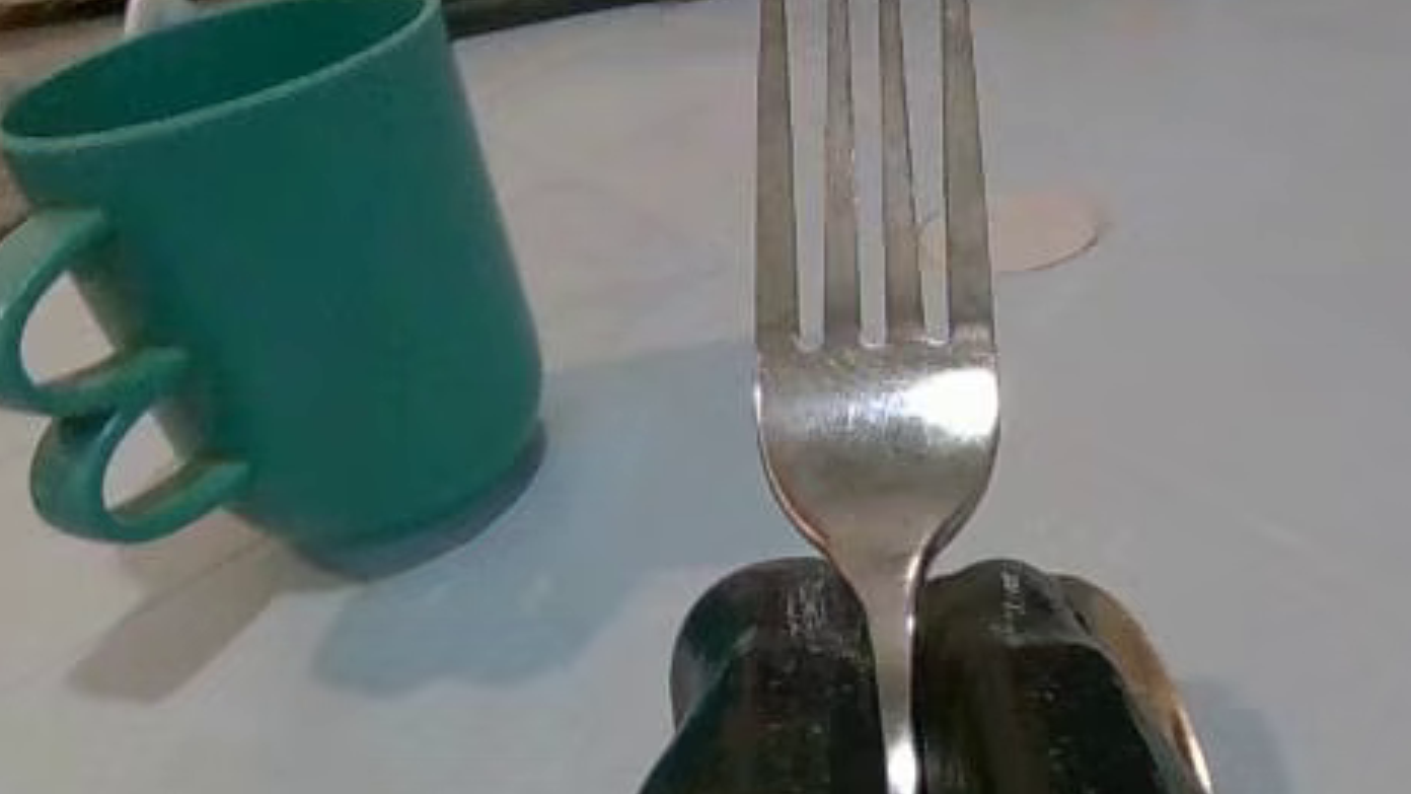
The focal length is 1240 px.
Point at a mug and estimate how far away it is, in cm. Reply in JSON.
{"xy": [253, 181], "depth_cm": 19.6}
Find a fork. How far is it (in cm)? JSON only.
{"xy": [874, 433], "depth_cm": 11.1}
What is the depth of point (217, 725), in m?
0.223
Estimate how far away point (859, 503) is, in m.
0.108
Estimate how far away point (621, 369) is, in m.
0.295
